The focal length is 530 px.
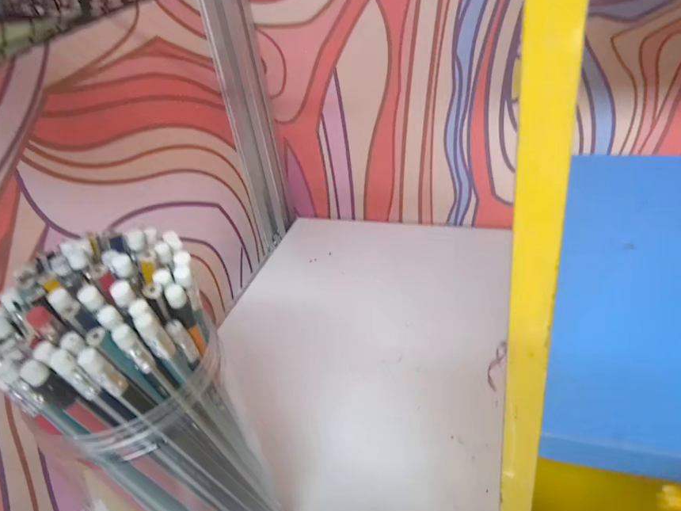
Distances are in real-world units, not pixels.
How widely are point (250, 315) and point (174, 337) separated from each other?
278mm

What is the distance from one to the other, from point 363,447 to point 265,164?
1.077ft

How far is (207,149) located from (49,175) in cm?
18.0

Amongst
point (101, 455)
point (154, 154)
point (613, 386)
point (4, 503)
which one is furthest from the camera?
point (154, 154)

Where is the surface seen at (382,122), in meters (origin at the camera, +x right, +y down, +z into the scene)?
(0.043, -0.124, 0.546)

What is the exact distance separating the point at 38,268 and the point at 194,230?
0.975ft

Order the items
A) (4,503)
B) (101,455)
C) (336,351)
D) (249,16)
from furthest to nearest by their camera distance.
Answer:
1. (249,16)
2. (336,351)
3. (4,503)
4. (101,455)

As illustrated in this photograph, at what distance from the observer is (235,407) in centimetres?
25.9

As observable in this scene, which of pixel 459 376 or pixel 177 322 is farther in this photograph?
pixel 459 376

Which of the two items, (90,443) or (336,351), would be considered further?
(336,351)

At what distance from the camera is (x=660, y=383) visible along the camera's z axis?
17.9cm

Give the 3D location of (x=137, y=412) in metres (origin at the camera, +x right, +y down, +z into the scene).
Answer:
(-0.076, 0.056, 0.199)

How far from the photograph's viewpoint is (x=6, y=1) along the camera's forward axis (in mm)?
181

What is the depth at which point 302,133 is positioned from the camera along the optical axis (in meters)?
0.58

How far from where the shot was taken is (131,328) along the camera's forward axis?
0.19 metres

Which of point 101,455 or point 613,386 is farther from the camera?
point 101,455

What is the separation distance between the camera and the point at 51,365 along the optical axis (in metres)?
0.18

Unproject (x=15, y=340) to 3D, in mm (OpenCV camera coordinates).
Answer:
(-114, 28, 188)

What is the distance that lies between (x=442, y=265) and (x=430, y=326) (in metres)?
0.08

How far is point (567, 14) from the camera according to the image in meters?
0.11

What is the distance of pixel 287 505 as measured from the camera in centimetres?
32.5

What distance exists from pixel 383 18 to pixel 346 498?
38.6 cm

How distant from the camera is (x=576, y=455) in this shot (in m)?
0.17
